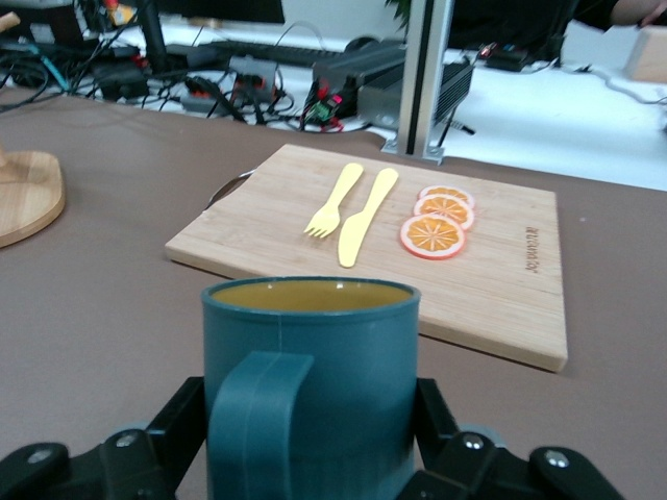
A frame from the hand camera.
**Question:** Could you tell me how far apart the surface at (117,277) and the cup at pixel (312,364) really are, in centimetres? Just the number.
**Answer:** 30.2

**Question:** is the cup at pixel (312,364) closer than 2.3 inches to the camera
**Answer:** no

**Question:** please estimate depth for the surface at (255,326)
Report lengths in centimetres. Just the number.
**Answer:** 10.7

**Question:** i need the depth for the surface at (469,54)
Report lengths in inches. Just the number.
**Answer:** 41.2

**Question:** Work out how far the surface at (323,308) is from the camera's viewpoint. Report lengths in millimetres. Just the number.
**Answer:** 157

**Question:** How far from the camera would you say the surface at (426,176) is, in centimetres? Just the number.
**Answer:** 46.2

